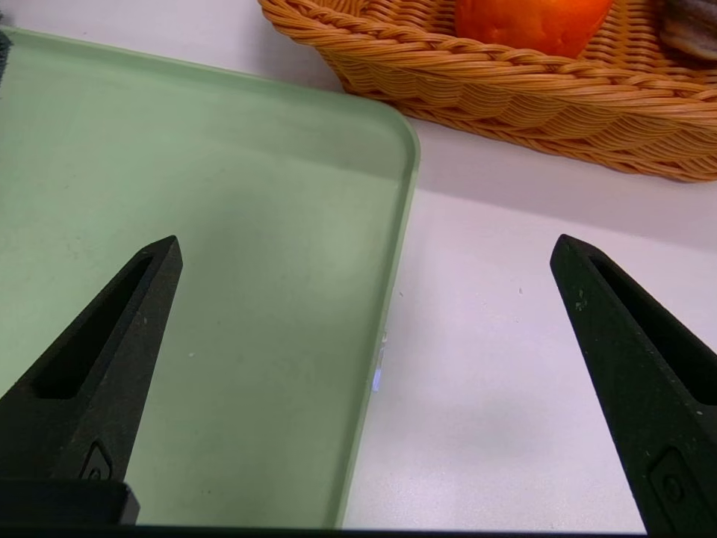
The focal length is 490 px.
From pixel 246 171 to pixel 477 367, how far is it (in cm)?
16.2

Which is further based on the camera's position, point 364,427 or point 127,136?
point 127,136

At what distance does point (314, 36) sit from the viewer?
20.1 centimetres

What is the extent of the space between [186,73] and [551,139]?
0.21m

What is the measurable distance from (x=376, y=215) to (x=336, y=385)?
0.307 ft

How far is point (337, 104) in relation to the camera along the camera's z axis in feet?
0.93

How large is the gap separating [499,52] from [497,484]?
0.619ft

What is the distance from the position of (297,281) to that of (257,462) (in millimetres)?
90

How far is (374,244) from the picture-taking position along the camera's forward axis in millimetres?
260

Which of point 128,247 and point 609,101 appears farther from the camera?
point 128,247

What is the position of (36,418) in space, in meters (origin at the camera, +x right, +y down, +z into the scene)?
(-0.046, 0.021, 0.066)

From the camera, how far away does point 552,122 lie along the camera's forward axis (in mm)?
254

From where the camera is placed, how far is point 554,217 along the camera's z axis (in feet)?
0.90

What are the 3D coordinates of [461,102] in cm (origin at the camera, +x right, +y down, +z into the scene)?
(5.3, -8.6, 25.7)

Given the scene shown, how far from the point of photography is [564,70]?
0.651 feet

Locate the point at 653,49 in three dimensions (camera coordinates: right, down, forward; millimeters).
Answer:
(176, -131, 302)

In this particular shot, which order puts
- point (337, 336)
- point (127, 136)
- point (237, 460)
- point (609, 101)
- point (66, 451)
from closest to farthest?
point (66, 451), point (609, 101), point (237, 460), point (337, 336), point (127, 136)

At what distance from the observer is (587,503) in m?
0.23

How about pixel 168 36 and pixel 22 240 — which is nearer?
pixel 22 240

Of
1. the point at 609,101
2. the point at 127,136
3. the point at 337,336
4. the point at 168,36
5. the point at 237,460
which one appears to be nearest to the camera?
the point at 609,101

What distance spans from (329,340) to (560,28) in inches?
7.26

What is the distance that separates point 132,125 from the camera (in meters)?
0.28

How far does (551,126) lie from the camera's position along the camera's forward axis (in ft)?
0.85
